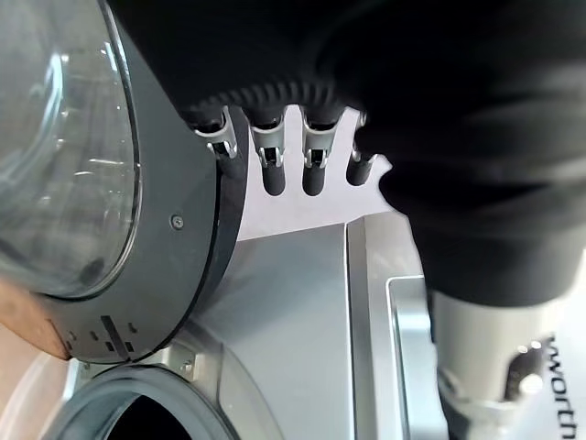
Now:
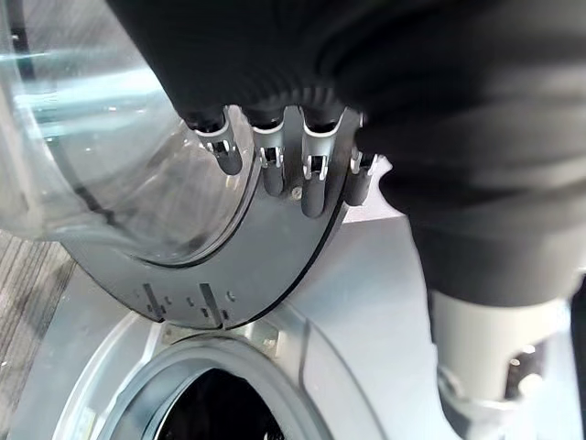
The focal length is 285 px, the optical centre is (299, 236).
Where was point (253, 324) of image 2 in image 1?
[169, 349]
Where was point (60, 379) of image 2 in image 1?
out of view
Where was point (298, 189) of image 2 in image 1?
[178, 218]
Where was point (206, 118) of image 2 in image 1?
on the gripper
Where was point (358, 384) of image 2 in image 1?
[267, 400]
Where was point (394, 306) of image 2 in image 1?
[296, 320]
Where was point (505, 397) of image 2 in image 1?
on the gripper
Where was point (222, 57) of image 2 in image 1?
on the gripper
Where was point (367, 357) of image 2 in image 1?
[274, 372]
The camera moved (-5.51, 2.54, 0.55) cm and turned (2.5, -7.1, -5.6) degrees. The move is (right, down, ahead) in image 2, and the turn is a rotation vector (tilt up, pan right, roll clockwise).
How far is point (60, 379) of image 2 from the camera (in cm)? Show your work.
Match in image 1: out of view, so can't triangulate
Estimated depth ≈ 35.6 cm
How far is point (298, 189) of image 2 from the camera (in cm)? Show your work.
Match in image 1: (178, 218)
Lens distortion: small
Corrected for the turn = (178, 218) rotated by (-2.5, 7.1, 5.6) degrees = (220, 221)
Parallax in x = 220 - 298 = -78 px
Pixels from centre = 220 - 299 = -79 px
Depth = (focal length * move right - pixels from centre * move ahead) / parallax = (285 * (-5.51) - (-79) * 0.55) / (-78) = (-1570.35 - (-43.45)) / (-78) = -1526.9 / (-78) = 19.6 cm
